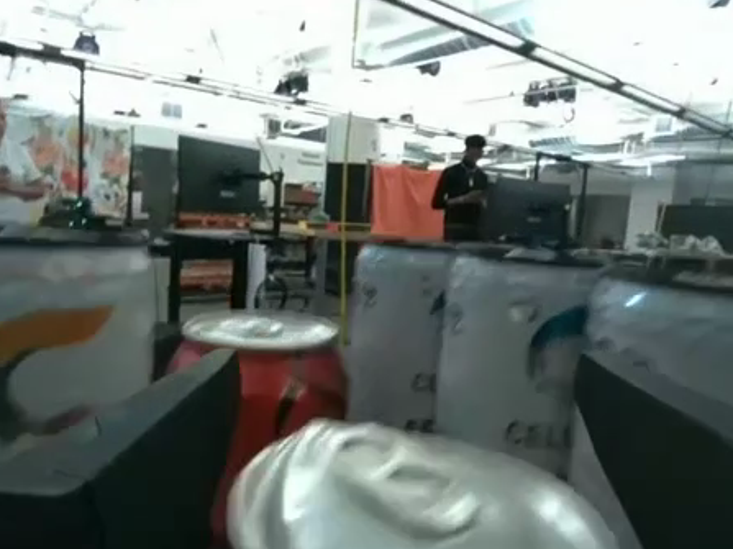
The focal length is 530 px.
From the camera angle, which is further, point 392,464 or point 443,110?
point 443,110

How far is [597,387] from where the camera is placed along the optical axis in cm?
9.8

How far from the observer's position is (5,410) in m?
0.112

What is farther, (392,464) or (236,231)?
(236,231)

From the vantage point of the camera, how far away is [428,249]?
200 millimetres

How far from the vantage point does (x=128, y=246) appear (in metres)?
0.133

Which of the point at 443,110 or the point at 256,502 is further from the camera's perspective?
the point at 443,110

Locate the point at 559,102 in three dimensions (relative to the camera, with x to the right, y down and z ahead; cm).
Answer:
(168.9, -150.4, 465.3)

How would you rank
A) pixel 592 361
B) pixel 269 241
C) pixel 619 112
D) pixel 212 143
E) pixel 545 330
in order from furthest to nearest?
pixel 619 112
pixel 269 241
pixel 212 143
pixel 545 330
pixel 592 361

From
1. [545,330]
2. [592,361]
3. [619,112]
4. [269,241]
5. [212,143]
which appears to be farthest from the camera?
[619,112]

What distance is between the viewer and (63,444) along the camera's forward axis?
0.211 feet

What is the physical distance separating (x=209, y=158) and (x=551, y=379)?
2.999 m

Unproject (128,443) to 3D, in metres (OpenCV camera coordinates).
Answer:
(-0.029, 0.021, 0.065)

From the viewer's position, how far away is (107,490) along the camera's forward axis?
0.060 metres

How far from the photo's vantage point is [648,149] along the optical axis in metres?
4.619

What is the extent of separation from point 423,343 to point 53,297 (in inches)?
4.93

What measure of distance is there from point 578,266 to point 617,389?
0.075m

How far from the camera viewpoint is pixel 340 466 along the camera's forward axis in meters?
0.110

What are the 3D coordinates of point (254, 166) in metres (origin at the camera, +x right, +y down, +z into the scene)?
(-0.674, -0.652, 3.206)

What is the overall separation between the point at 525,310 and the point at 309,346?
0.230ft

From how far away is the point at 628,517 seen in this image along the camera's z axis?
89 mm

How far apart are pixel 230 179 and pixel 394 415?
3.025 m
